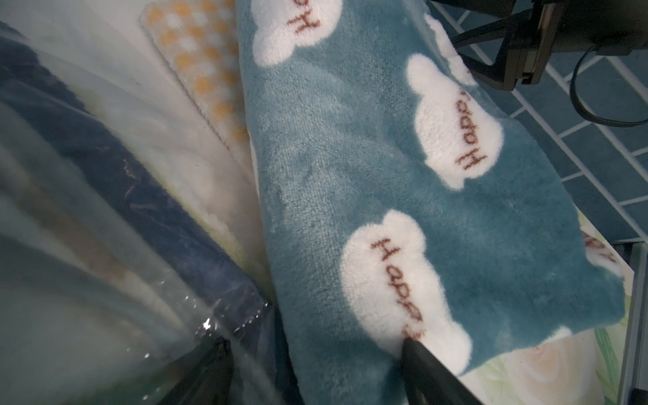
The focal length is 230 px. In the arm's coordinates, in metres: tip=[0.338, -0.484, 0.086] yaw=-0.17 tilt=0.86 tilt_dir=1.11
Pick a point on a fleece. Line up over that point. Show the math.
Fleece: at (350, 176)
Spot straight below the gripper: (318, 342)
Gap right in the image ≈ 0.011 m
Gap up in the image ≈ 0.068 m
Image right, in the arm's axes = (cos(yaw), sin(yaw)) = (cos(-0.17), sin(-0.17)) = (0.986, -0.169)
Image up, in the arm's axes = (-sin(yaw), cos(yaw)) = (0.169, 0.986)
Move = gap right × image right + gap up × image up = 0.011 × (0.986, -0.169) + 0.068 × (0.169, 0.986) = (0.022, 0.065) m
Goal = tip + move = (0.338, -0.484) + (0.022, 0.065) = (0.360, -0.419) m
Length of the move = √(0.022² + 0.065²) = 0.069 m
Already lined up (within 0.02 m)? 0.069 ≥ 0.02, so no
